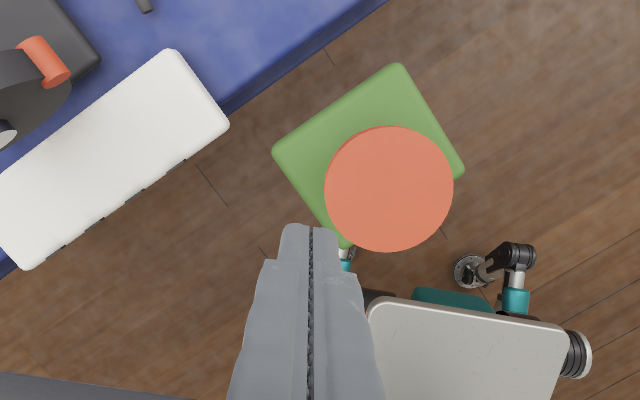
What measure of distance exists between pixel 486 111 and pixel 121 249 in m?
1.049

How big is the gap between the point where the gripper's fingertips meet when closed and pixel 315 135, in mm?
211

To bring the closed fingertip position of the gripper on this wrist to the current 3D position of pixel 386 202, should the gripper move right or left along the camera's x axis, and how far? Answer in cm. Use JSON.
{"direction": "right", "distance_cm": 5.1}

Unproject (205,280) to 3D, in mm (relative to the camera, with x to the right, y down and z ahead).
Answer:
(-324, 228, 1296)

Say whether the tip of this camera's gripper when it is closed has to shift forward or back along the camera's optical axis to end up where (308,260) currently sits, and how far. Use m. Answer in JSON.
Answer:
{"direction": "back", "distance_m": 0.042}

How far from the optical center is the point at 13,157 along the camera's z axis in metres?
0.457

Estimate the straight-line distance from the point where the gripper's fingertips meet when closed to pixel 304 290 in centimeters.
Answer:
6.5

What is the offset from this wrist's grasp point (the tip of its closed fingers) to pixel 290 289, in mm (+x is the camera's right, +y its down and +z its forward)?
(-3, 4, -68)

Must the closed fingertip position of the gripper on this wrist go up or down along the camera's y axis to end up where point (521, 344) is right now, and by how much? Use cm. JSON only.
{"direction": "down", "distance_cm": 22.5}

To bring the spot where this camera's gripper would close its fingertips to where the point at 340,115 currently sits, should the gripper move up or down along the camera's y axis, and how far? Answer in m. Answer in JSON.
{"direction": "up", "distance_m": 0.096}

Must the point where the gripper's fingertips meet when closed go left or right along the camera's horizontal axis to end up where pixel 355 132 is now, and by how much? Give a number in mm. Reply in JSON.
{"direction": "right", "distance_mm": 37}

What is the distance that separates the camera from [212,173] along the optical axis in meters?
1.216

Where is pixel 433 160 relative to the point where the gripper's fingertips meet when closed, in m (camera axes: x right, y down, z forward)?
(0.080, -0.049, 0.093)

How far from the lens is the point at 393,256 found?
1284mm

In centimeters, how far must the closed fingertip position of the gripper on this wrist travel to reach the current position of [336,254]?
3.3

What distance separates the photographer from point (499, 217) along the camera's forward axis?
1.259 meters

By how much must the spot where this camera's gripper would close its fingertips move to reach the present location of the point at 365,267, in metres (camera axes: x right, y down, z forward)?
(0.134, 0.168, 1.085)

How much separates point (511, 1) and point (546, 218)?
576 mm

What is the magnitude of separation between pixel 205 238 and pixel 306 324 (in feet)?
3.886

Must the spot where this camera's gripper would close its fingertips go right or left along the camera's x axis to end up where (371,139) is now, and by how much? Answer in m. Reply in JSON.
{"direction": "right", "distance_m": 0.039}
